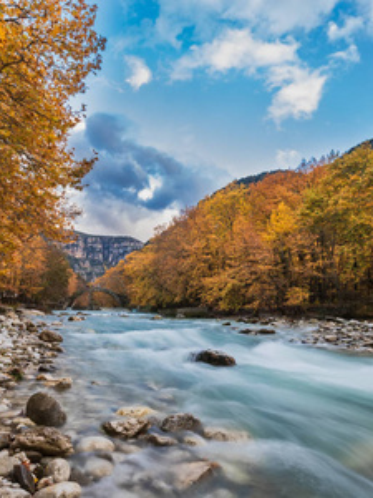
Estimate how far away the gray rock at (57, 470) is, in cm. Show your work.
Opposite edges: (44, 470), (71, 470)
Actual span ≈ 24.5 cm
Span in the image = 71 − 44 = 27 px
Focal length ≈ 300 px
Distance from the camera = focal length × actual span / span in the image = 300 × 24.5 / 27 = 272.2 cm
